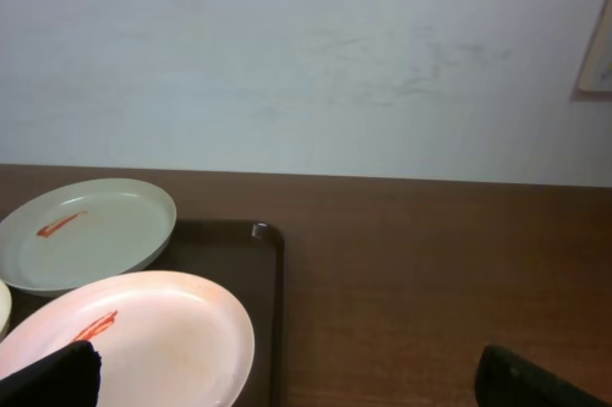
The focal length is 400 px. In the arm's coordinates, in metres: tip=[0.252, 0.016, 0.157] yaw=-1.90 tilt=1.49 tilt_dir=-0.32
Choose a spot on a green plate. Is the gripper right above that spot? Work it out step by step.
Green plate: pixel (81, 235)
Going straight down, the gripper lands: below the image
Offset right in the image ~ -0.229 m
Offset up in the image ~ 0.304 m
Image right, in the arm's axes = (cos(yaw), sin(yaw)) = (cos(-1.90), sin(-1.90)) = (-0.323, -0.946)
Image up, in the arm's axes = (-sin(yaw), cos(yaw)) = (0.946, -0.323)
Move = offset right * image right + offset up * image up = -0.229 * (-0.323, -0.946) + 0.304 * (0.946, -0.323) = (0.362, 0.118) m
Target = tip + move = (0.252, 0.016) + (0.362, 0.118) = (0.614, 0.134) m
Distance to move = sqrt(0.362**2 + 0.118**2) = 0.381 m
Lined up (within 0.02 m)? 0.381 >= 0.02, so no
